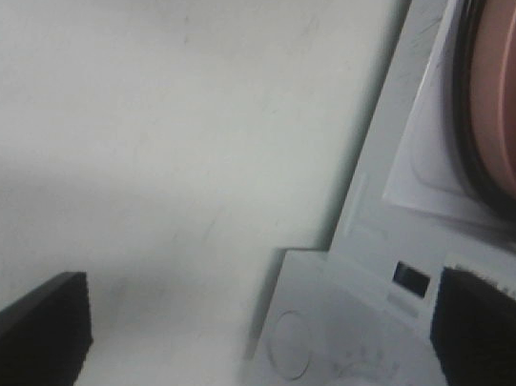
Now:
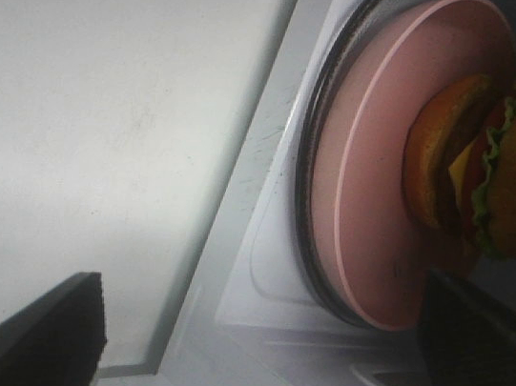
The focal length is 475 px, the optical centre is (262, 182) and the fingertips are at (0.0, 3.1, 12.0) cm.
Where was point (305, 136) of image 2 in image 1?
[463, 25]
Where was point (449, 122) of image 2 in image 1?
out of view
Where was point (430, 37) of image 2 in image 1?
out of view
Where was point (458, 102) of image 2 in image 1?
out of view
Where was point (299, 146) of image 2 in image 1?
[455, 37]
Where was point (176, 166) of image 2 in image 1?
[337, 69]
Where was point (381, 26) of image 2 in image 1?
out of view
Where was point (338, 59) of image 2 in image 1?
out of view
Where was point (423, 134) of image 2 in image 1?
out of view
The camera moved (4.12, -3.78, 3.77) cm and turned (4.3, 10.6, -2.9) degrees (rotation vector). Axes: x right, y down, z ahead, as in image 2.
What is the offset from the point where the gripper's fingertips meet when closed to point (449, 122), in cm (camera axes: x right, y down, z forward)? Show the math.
Same point in image 1: out of view, so can't triangulate
Estimated depth ≈ 29.4 cm
Right of the camera = (x - centre x) · depth / focal length = (449 - 262) · 29.4 / 475 = 11.6 cm
Down from the camera = (y - centre y) · depth / focal length = (122 - 182) · 29.4 / 475 = -3.7 cm
From the fingertips = (right, down, depth) - fingertips = (11.6, -3.7, 29.4) - (0.0, 3.1, 12.0) = (11.6, -6.8, 17.4) cm
Between the fingers? no
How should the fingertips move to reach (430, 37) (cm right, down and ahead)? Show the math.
Same point in image 1: out of view, so can't triangulate
Estimated depth ≈ 30.1 cm
Right of the camera = (x - centre x) · depth / focal length = (430 - 262) · 30.1 / 475 = 10.6 cm
Down from the camera = (y - centre y) · depth / focal length = (37 - 182) · 30.1 / 475 = -9.2 cm
From the fingertips = (right, down, depth) - fingertips = (10.6, -9.2, 30.1) - (0.0, 3.1, 12.0) = (10.6, -12.3, 18.1) cm
Between the fingers? no
